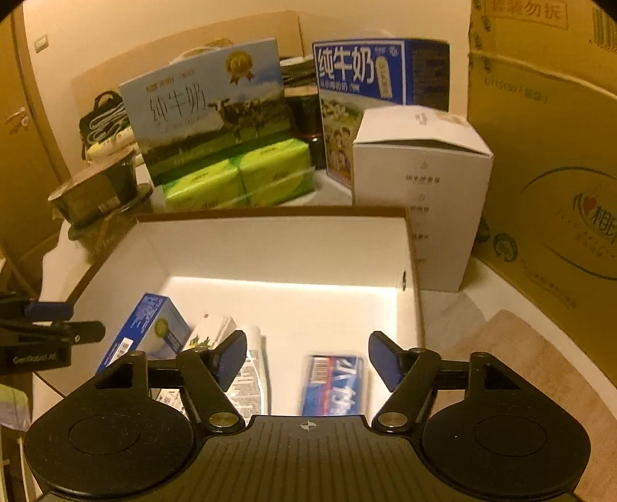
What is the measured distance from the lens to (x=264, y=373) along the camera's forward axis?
274 mm

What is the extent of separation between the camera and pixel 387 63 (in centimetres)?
29.3

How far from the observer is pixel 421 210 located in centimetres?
26.3

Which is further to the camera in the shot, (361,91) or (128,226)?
(361,91)

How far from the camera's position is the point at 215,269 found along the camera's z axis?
1.233 ft

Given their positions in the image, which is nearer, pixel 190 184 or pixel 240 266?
pixel 240 266

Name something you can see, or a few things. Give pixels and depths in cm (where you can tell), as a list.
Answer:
- white carton [420,193]: 25.1 cm
- clear case [335,382]

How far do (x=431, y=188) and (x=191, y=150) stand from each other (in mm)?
392

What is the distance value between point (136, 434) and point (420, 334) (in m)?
0.164

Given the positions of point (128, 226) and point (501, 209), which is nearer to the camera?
point (501, 209)

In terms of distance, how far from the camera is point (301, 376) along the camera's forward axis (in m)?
0.278

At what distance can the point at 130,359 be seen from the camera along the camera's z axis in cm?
7.8

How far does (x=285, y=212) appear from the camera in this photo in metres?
0.294

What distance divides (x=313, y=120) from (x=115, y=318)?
18.97 inches

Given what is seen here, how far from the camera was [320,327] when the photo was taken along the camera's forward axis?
319 mm

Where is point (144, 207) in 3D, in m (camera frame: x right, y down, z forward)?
(-0.312, -0.114, 0.478)

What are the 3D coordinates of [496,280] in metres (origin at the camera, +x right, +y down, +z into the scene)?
(0.251, 0.018, 0.327)

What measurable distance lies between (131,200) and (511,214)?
61.4cm
